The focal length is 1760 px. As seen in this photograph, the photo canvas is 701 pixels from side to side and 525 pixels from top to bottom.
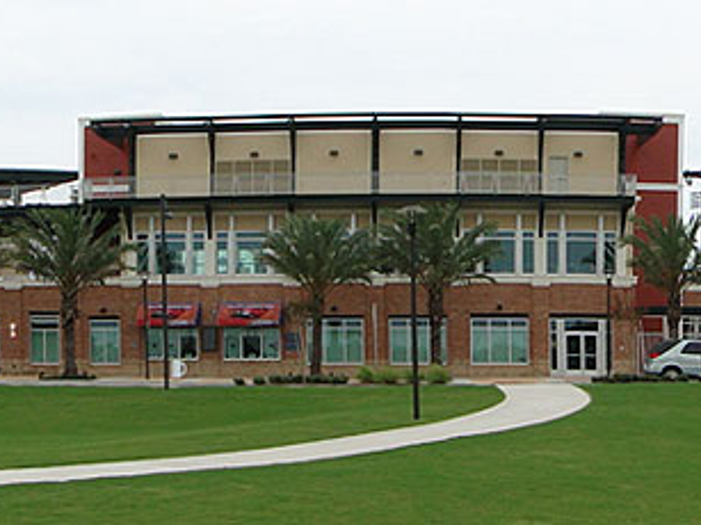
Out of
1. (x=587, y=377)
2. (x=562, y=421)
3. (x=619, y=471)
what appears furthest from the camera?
(x=587, y=377)

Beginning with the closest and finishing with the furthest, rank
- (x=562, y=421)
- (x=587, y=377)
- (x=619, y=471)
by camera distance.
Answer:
(x=619, y=471) → (x=562, y=421) → (x=587, y=377)

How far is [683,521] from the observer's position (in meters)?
20.3

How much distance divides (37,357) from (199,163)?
37.2 ft

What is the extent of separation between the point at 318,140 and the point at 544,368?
560 inches

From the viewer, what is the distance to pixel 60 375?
73717 millimetres

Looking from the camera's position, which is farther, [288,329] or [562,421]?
[288,329]

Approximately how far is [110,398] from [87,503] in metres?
30.3

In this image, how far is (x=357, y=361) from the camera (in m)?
76.4

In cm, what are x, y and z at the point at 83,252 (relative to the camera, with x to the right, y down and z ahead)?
(-1084, -42, 7174)

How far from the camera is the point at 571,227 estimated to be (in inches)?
3009

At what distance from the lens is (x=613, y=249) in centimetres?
7650

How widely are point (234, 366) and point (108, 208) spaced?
29.5 ft

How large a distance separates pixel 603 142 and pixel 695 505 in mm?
56831

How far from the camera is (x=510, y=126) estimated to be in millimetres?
76697

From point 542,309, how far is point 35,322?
892 inches

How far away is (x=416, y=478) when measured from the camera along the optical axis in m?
24.5

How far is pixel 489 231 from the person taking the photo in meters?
72.0

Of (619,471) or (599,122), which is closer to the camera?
(619,471)

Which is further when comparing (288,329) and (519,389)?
(288,329)

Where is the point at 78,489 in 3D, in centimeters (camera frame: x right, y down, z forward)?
(-348, 291, 2263)

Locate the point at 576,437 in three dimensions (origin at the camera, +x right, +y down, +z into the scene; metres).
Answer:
(4.13, 3.19, 32.01)

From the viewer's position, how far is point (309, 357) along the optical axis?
249 feet
